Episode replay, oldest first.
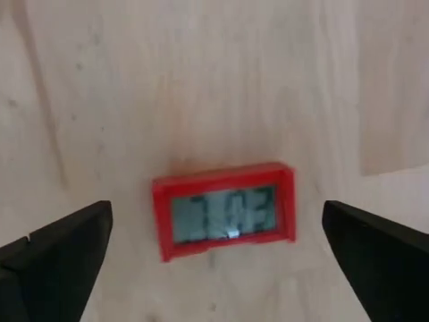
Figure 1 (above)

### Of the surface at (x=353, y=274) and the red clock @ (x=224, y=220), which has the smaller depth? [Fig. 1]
The surface at (x=353, y=274)

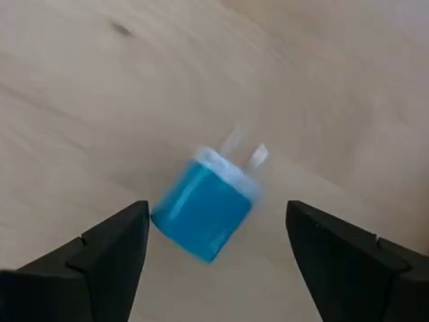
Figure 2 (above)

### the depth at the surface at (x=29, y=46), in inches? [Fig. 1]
~4.0 inches

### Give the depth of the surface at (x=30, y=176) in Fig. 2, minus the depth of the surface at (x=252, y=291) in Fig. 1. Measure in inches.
-1.0 inches

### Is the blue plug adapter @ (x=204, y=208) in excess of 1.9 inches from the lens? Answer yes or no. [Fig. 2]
Yes

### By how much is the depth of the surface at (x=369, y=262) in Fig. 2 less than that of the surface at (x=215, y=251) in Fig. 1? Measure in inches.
2.5 inches

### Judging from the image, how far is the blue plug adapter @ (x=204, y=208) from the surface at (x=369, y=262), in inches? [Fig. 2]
~2.2 inches

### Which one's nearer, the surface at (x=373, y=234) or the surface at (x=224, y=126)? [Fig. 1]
The surface at (x=373, y=234)

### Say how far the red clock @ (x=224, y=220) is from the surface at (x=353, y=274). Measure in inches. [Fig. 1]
~1.8 inches

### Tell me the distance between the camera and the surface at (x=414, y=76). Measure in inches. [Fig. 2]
~6.4 inches

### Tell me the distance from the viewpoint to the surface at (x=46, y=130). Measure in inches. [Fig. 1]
~4.3 inches

